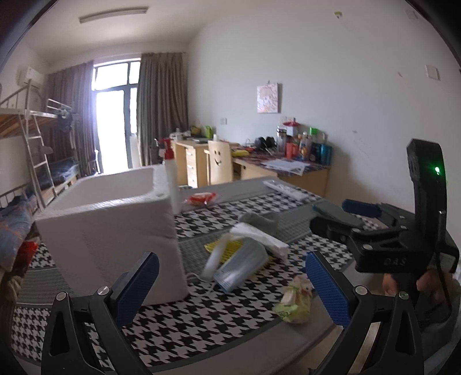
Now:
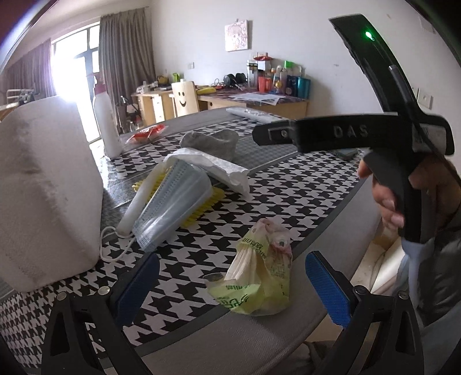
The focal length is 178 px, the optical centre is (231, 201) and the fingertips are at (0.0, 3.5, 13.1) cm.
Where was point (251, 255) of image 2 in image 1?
[293, 292]
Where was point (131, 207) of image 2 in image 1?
[210, 262]
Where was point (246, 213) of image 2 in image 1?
[285, 271]
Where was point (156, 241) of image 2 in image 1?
[234, 286]
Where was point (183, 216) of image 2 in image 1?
[251, 272]
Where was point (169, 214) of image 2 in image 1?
[243, 271]
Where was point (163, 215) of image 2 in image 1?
[240, 271]
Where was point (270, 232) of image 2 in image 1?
[302, 282]
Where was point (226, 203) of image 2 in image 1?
[272, 265]
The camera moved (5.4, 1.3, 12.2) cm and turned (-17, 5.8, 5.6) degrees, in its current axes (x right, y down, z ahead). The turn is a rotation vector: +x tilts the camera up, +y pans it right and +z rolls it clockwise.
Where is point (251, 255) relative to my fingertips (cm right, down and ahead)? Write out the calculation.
Match in image 1: (293, 292)
Lens distortion: too large to triangulate
Depth by eye ≈ 11.2 cm
Right of the camera = (x - centre x) · depth / focal length = (251 - 231) · 11.2 / 178 = 1.3 cm
Down from the camera = (y - centre y) · depth / focal length = (255 - 201) · 11.2 / 178 = 3.4 cm
Offset = (right, down, depth) - fingertips = (1.3, 3.4, 11.2) - (0.0, 3.5, 13.1) = (1.3, -0.1, -1.9) cm
Between the fingers? yes
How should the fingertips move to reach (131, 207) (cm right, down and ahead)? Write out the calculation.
Match in image 1: (210, 262)
Lens distortion: too large to triangulate
Depth by eye ≈ 17.7 cm
Right of the camera ≈ -11.3 cm
Down from the camera ≈ 0.7 cm
Offset = (right, down, depth) - fingertips = (-11.3, 0.7, 17.7) - (0.0, 3.5, 13.1) = (-11.3, -2.8, 4.6) cm
Between the fingers? no
